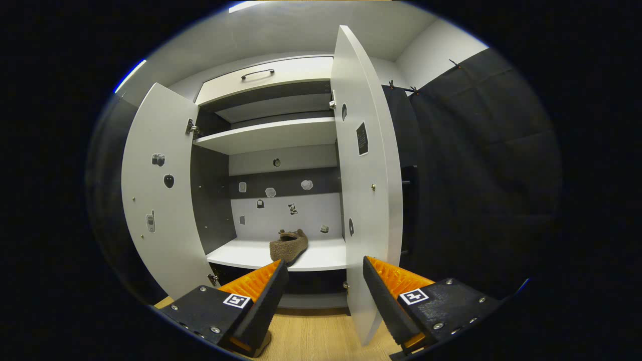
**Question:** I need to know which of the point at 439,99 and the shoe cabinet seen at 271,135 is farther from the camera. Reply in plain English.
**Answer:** Comparing the shoe cabinet seen at 271,135 and the point at 439,99, the more distant object is the point at 439,99.

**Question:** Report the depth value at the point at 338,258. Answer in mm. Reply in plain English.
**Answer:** The z-distance from the camera to the point at 338,258 is 442 millimeters.

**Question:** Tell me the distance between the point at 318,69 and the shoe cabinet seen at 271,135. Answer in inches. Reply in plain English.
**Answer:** The actual distance between the point at 318,69 and the shoe cabinet seen at 271,135 is close to 12.3 inches.

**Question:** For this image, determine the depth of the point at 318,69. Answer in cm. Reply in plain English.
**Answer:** The distance between the lens and the point at 318,69 is 40.3 centimeters.

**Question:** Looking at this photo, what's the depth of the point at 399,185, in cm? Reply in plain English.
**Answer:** The point at 399,185 is at a depth of 13.5 centimeters.

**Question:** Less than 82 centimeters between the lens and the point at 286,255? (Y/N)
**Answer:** Y.

